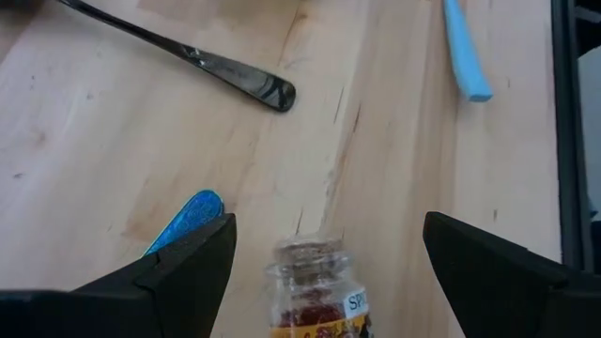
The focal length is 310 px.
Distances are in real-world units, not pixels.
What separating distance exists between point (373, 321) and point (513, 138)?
5.65 inches

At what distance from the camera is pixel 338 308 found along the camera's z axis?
10.7cm

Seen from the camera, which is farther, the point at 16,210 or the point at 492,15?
the point at 492,15

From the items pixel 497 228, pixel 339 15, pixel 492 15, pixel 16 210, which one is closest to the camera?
pixel 16 210

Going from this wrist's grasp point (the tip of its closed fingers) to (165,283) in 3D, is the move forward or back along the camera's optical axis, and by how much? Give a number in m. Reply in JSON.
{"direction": "back", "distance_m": 0.047}

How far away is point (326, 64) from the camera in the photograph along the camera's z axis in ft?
0.603

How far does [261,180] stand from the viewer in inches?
6.15

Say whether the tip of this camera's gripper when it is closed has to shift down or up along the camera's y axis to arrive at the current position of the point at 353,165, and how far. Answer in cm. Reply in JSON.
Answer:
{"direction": "up", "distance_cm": 2.2}

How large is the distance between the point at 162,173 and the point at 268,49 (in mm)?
93

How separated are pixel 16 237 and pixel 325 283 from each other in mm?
135

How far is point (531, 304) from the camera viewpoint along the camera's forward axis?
0.206 feet

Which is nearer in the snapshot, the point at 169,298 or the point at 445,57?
the point at 169,298

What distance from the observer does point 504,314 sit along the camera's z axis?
0.070m

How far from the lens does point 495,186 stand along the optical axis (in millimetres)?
178

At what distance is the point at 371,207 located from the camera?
0.162m

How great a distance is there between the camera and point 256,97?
0.166 metres

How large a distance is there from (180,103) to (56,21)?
0.082 m

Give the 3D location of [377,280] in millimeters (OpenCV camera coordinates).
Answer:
(37, 54, 151)

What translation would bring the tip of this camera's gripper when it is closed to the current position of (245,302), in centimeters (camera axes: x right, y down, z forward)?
(-3.6, 4.1, 2.9)

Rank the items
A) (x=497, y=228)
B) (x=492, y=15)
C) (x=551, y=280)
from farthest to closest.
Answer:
(x=492, y=15) → (x=497, y=228) → (x=551, y=280)

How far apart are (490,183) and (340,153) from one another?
0.092 meters

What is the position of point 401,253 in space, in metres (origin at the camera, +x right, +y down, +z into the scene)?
(0.051, 0.042, 0.157)

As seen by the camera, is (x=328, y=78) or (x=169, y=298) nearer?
(x=169, y=298)

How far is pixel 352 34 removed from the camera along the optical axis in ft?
0.636

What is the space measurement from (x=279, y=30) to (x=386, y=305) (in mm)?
166

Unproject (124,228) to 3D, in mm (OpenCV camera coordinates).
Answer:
(-82, 26, 139)

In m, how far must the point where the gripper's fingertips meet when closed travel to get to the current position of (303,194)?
0.050
